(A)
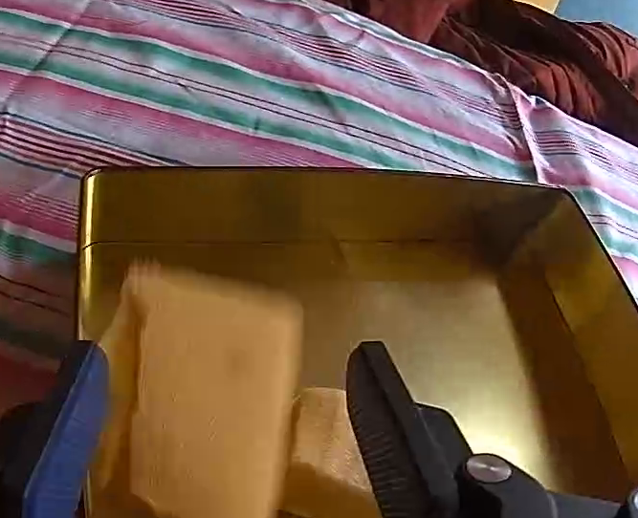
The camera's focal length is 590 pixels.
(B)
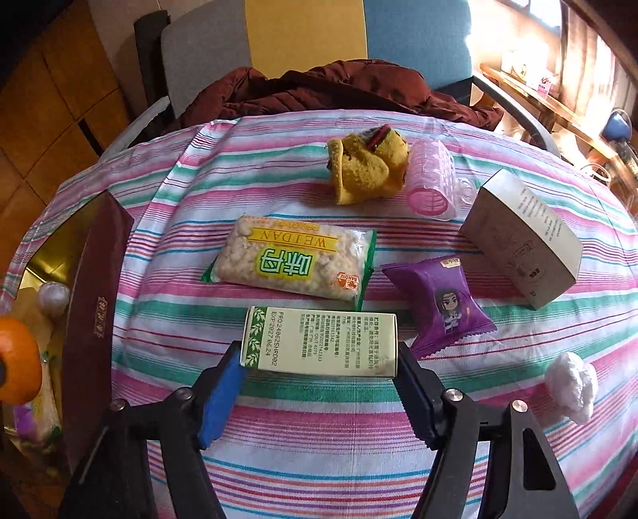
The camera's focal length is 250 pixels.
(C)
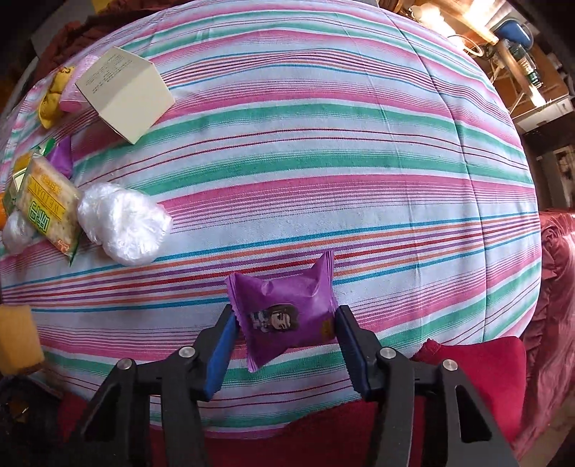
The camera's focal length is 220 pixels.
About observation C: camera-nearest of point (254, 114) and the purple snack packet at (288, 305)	The purple snack packet at (288, 305)
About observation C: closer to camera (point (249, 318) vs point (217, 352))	Point (217, 352)
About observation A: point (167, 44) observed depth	38.1 cm
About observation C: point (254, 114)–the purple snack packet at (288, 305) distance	13.6 cm
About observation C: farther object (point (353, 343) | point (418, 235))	Point (418, 235)
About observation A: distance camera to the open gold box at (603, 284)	30.9 cm
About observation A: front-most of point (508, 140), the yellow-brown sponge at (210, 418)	The yellow-brown sponge at (210, 418)
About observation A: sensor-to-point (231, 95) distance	36.8 cm
